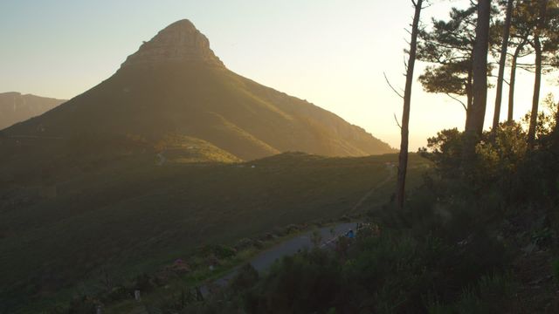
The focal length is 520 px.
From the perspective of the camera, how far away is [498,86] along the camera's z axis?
22266 mm

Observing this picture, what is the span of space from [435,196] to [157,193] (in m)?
52.0

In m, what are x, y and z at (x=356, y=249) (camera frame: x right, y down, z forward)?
(1.29, 1.54, 8.63)

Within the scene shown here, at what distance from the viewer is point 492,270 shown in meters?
5.95

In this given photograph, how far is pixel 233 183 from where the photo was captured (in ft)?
195

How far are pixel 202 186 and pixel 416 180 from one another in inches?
1079

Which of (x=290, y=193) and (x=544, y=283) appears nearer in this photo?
(x=544, y=283)

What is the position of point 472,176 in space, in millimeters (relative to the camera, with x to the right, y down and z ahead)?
(4131, 420, 11031)

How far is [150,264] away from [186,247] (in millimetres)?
10305

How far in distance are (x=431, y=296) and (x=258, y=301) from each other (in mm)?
2326

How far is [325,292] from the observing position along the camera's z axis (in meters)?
6.54

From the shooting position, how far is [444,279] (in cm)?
574

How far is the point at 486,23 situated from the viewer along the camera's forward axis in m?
14.3

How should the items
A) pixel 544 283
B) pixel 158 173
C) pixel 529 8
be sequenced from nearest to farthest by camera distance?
pixel 544 283
pixel 529 8
pixel 158 173

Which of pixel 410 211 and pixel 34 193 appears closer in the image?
pixel 410 211

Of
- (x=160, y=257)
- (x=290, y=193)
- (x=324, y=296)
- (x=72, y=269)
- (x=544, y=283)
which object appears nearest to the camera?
(x=544, y=283)

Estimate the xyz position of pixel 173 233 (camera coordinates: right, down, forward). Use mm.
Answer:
(-8820, 6352, 42938)

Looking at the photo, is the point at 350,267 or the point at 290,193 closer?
the point at 350,267

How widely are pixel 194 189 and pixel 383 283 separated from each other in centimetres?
5422

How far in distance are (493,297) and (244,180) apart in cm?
5526

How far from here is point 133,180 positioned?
7131 cm

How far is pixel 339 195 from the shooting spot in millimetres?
45531

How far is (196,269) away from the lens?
17.0 m
